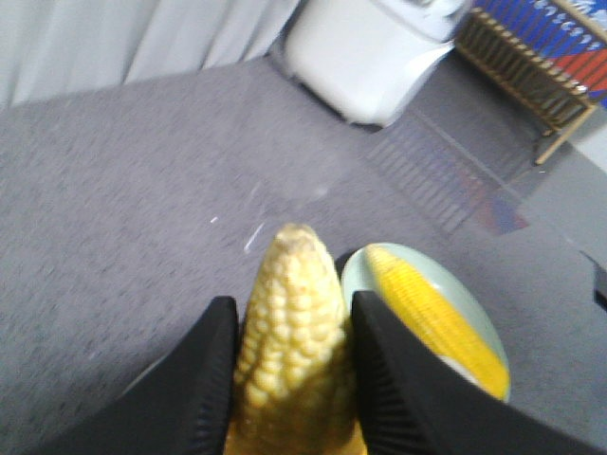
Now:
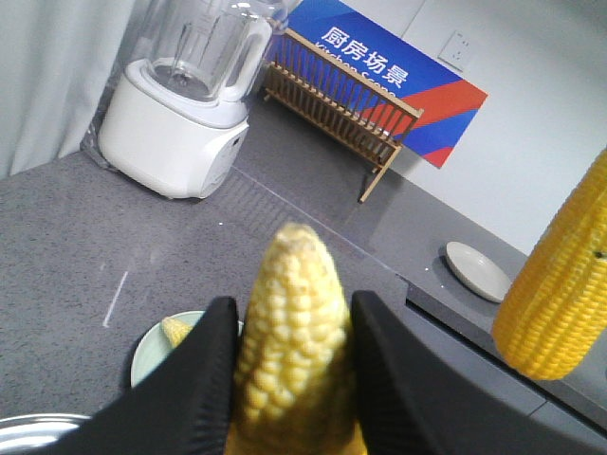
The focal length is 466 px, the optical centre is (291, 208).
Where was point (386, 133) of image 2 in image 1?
[582, 88]
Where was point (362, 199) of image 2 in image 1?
[539, 161]
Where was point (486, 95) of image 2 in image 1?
out of view
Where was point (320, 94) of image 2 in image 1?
[505, 33]
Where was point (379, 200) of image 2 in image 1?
[554, 167]
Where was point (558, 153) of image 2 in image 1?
out of view
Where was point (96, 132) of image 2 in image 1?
[283, 39]
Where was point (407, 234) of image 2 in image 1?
[587, 210]
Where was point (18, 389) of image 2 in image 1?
[226, 288]
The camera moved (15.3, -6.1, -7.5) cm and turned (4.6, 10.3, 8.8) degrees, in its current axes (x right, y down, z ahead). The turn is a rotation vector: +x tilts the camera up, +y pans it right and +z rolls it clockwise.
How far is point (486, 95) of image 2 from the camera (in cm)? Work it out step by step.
In image 1: out of view, so can't triangulate
Depth by eye ≈ 132.4 cm
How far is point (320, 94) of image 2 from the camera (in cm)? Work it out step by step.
In image 1: (505, 33)
Lens distortion: small
With the camera's turn undone = (505, 33) rotated by (-4.6, -10.3, -8.8) degrees = (383, 61)
Disparity in x = 383 - 320 = 63 px
Pixels from centre = 383 - 291 = 92 px
Depth = (focal length × move right - pixels from centre × move ahead) / disparity = (466 × 15.3 - 92 × (-7.5)) / 63 = (7129.8 - (-690)) / 63 = 7819.8 / 63 = 124.1 cm
